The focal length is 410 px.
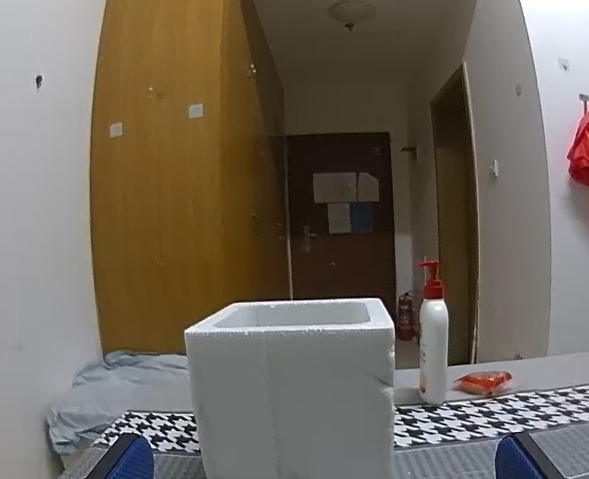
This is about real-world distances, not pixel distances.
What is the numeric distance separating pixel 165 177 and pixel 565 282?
1653mm

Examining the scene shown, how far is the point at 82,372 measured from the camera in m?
1.452

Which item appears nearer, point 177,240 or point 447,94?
point 177,240

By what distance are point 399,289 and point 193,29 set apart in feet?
10.508

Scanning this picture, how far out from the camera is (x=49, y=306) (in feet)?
4.266

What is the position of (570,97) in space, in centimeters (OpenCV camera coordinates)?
(111.5, -65.0, 138.0)

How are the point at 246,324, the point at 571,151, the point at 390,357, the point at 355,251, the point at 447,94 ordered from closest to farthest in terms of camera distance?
the point at 390,357 → the point at 246,324 → the point at 571,151 → the point at 447,94 → the point at 355,251

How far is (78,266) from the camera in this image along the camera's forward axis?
1527 millimetres

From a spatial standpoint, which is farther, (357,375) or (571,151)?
(571,151)

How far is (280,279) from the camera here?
337.0 centimetres

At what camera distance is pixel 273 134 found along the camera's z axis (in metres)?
3.299

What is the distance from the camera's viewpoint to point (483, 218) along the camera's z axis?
83.92 inches

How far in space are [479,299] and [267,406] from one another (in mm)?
2151

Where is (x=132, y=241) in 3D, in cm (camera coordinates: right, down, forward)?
(-66.8, -1.1, 162.8)

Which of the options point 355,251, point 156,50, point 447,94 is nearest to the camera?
point 156,50

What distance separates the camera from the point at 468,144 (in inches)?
93.52

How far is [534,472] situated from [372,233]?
4084mm

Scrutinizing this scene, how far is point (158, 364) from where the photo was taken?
1513mm

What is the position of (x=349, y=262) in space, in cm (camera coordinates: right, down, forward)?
(54.5, 22.9, 410.8)

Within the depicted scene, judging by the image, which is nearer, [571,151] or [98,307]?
[571,151]

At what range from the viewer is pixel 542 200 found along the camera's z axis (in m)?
1.463

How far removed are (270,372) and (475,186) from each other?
87.64 inches

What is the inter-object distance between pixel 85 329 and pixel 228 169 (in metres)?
0.893
